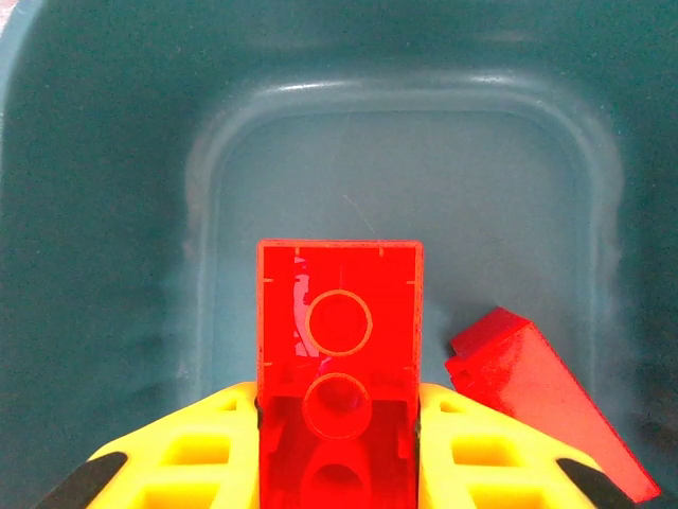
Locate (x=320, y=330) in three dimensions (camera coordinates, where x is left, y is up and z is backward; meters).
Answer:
(0.002, -0.013, -0.074)

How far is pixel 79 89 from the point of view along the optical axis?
0.10m

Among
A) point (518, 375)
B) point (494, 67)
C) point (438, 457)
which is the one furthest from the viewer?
point (494, 67)

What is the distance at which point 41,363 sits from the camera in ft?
0.32

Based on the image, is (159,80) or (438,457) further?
(159,80)

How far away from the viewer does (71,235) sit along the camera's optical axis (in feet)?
0.34

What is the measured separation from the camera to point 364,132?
13.4 cm

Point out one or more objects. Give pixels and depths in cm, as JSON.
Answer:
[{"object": "red rectangular plastic brick", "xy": [339, 319], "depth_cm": 7.4}, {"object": "red wedge-shaped brick", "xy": [540, 398], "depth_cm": 9.7}]

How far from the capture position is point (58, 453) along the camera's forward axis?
0.10 m

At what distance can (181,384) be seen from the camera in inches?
5.51

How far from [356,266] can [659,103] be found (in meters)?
0.09

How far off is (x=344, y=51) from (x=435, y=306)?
82mm

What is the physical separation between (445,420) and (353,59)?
102 mm

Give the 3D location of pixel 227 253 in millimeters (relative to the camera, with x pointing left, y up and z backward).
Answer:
(36, 1, -141)

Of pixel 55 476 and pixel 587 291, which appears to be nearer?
pixel 55 476

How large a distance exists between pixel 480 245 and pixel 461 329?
1.07 inches

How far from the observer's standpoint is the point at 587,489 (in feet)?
0.18

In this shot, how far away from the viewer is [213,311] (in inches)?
5.56
